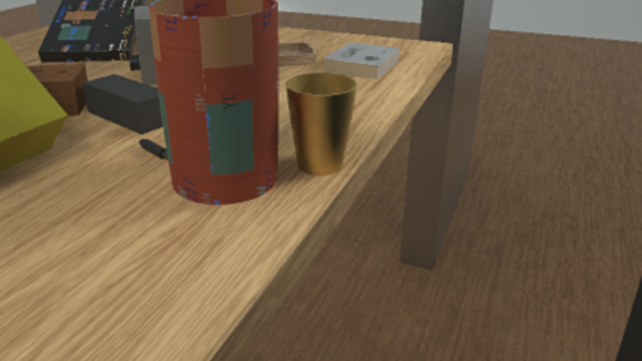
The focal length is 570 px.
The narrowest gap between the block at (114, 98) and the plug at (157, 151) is 2.3 centimeters.
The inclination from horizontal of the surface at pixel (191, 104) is 89 degrees.
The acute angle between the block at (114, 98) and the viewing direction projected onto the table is 53 degrees.
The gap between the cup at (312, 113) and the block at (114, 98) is 13.1 centimeters.
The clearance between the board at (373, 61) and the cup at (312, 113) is 19.8 centimeters.
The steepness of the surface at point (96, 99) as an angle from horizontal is 90 degrees.
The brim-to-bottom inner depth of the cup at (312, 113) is 6.2 centimeters.
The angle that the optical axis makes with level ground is 28 degrees.
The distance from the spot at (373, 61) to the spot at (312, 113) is 25.8 centimeters.
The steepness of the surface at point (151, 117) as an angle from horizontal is 90 degrees.
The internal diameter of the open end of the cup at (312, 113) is 4.8 centimeters.
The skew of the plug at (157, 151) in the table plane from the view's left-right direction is 43 degrees.
